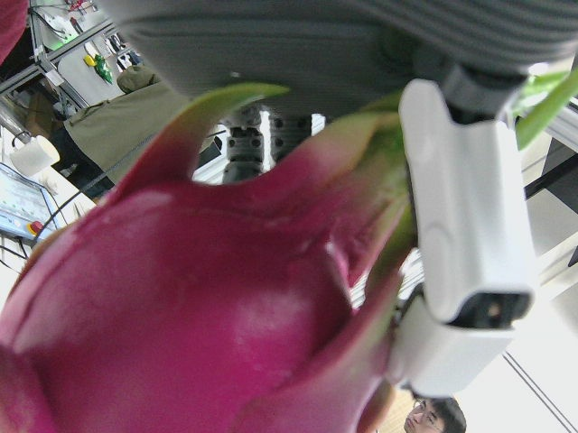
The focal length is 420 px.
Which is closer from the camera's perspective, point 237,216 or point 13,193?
point 237,216

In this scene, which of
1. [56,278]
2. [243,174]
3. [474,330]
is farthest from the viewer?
[243,174]

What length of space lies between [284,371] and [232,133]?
3.46 inches

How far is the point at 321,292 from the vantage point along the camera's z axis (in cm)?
9.2

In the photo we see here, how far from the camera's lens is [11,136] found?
128.0 centimetres

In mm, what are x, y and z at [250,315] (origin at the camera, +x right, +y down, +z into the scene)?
(-8, 21, 87)

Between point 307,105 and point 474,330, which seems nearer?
point 474,330

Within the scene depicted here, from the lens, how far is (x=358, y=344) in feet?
0.29

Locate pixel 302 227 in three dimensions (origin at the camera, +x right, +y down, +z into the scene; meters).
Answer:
(0.003, 0.003, 0.096)

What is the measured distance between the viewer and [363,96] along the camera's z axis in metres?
0.10

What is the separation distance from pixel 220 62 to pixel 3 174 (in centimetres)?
116.5

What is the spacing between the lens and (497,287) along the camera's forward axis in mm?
68

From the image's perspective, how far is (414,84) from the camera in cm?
7.8

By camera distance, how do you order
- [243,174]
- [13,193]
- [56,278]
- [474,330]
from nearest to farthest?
[474,330]
[56,278]
[243,174]
[13,193]

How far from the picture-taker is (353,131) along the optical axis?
94mm

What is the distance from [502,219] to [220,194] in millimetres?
59

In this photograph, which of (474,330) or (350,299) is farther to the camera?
(350,299)

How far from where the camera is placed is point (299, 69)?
0.09m

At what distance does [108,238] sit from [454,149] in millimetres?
75

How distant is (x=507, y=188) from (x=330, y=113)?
52mm

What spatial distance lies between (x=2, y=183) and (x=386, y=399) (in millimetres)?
1147

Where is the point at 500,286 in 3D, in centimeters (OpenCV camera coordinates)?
(3.4, 1.2, 6.8)

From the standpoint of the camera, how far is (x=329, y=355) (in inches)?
3.46
